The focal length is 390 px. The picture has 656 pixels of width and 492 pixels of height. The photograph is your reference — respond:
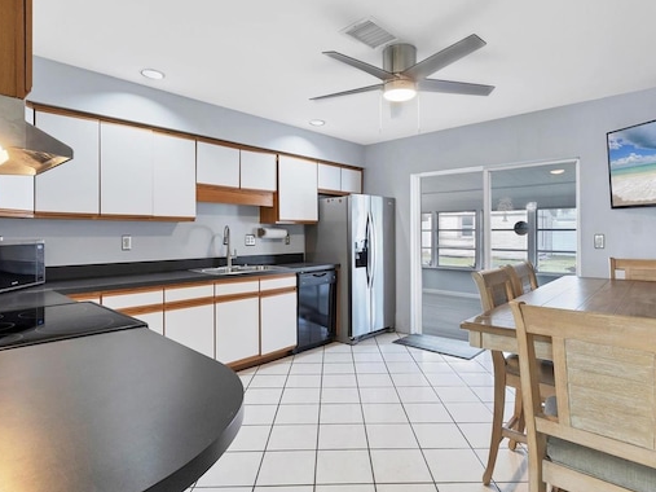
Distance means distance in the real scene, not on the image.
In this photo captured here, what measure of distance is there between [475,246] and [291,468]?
6.31m

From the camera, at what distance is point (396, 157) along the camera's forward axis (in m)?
4.81

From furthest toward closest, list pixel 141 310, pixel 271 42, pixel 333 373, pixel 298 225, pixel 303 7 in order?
pixel 298 225 > pixel 333 373 > pixel 141 310 > pixel 271 42 > pixel 303 7

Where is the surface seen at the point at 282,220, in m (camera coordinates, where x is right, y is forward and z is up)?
(-0.48, 4.17, 0.27)

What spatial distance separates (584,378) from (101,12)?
9.00 feet

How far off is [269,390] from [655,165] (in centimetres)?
345

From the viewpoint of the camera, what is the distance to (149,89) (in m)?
3.15

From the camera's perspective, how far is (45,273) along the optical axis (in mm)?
2846

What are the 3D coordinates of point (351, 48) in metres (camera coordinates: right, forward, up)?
(0.15, 2.45, 1.25)

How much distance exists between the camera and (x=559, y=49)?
248 cm

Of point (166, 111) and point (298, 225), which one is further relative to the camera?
point (298, 225)

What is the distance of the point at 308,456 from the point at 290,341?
5.67ft

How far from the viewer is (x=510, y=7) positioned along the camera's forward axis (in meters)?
2.02

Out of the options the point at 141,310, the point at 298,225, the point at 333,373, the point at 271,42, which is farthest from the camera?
the point at 298,225

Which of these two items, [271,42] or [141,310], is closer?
[271,42]

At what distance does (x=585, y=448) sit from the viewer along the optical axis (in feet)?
4.06

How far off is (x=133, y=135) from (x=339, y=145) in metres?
2.42

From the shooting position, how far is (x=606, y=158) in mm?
3358

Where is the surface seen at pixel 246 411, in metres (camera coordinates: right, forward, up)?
(-0.56, 2.74, -1.14)

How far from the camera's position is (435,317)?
5.81 meters

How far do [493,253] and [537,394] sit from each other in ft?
10.1

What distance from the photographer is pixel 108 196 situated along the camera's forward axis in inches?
116

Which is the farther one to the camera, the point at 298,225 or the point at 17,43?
the point at 298,225
